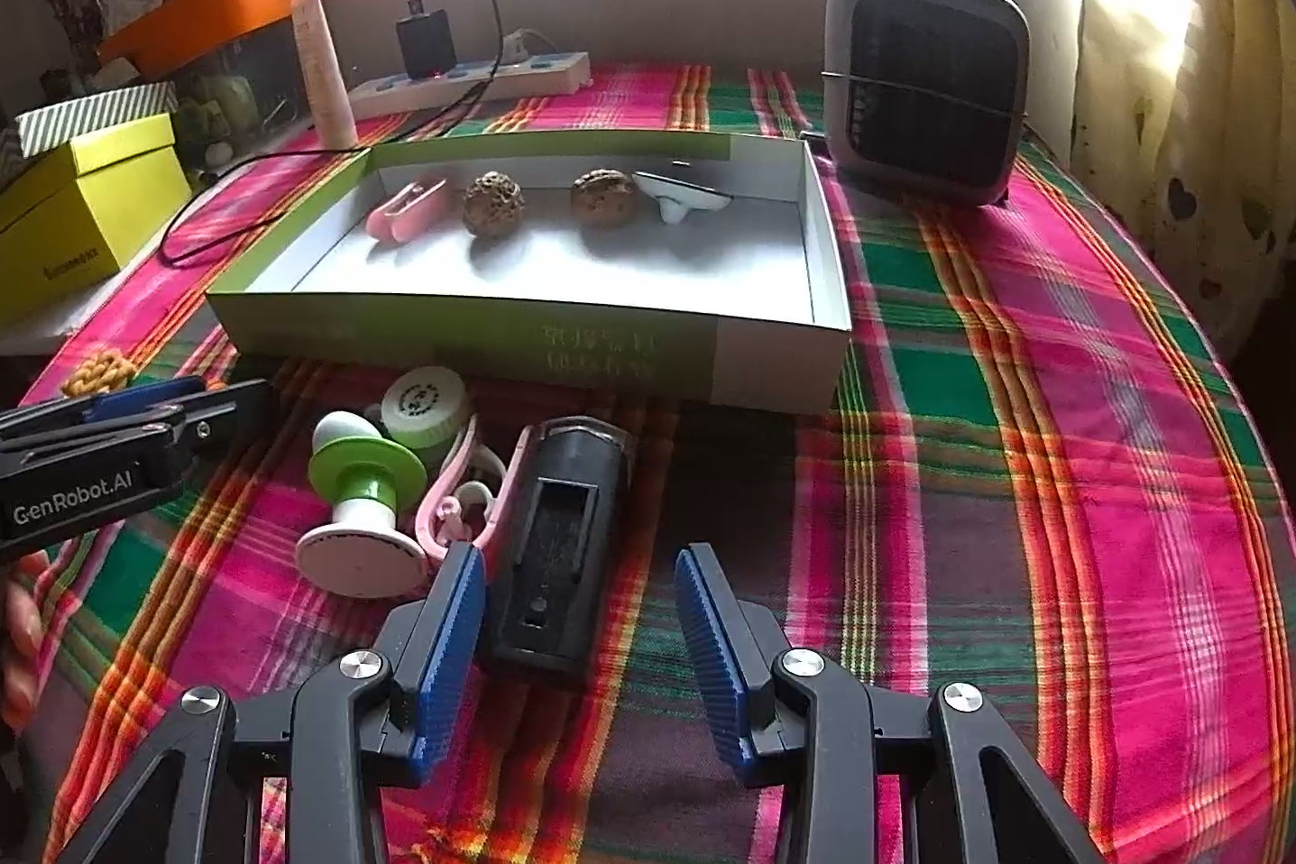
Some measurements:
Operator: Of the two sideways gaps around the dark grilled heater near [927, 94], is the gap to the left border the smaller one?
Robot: no
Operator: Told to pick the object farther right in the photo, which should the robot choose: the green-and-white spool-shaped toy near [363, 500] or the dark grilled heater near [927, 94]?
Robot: the dark grilled heater
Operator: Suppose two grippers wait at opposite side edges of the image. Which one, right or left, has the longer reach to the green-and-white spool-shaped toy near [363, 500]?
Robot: right
